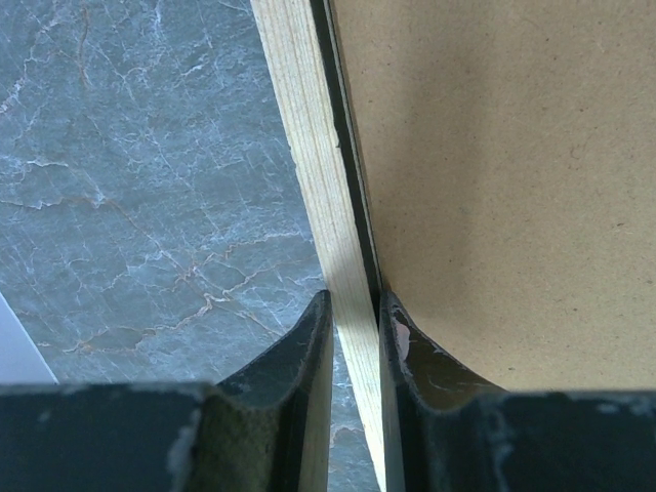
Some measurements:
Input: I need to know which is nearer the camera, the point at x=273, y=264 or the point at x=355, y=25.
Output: point at x=355, y=25
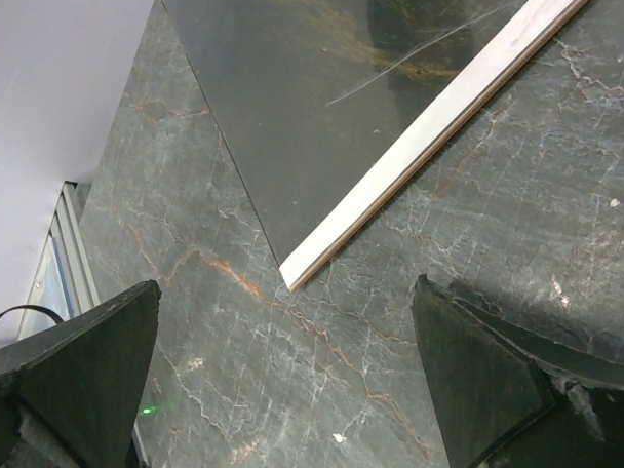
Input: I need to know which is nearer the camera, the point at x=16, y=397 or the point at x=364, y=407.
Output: point at x=16, y=397
